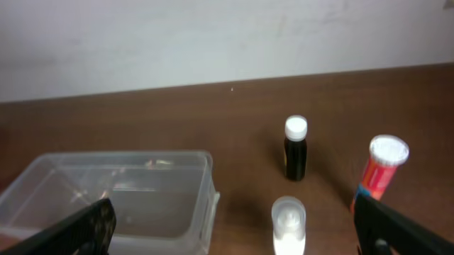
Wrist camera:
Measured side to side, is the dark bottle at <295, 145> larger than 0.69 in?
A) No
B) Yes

B

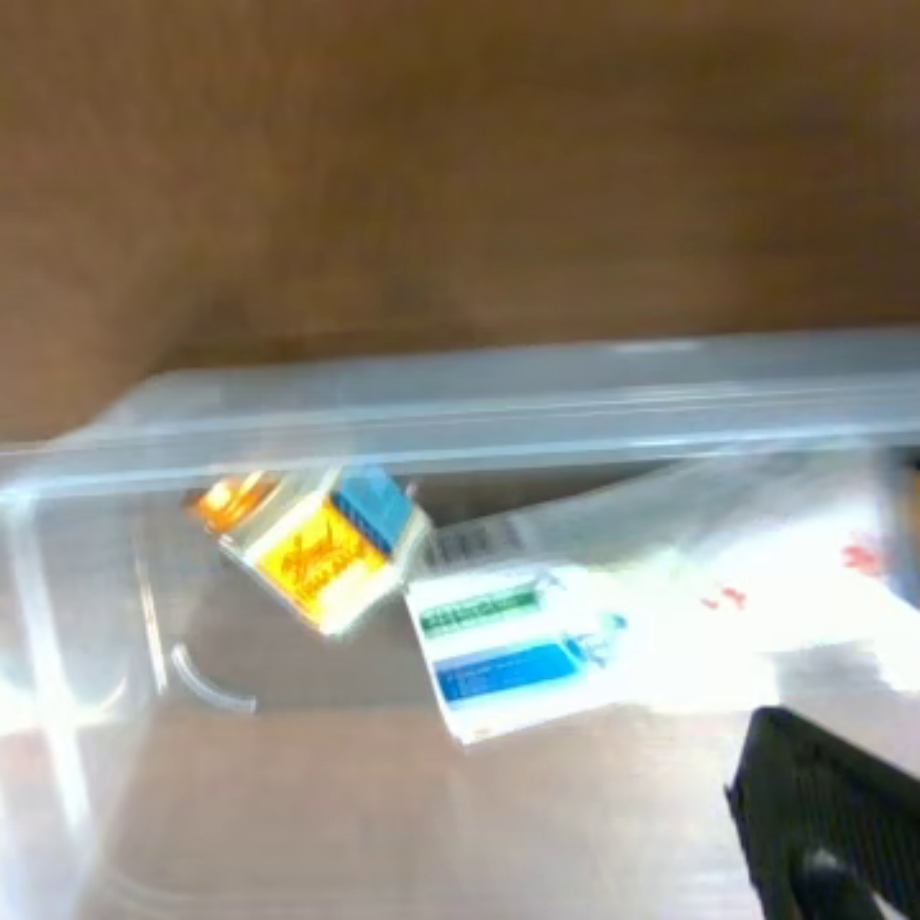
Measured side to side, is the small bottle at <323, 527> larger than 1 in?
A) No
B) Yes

B

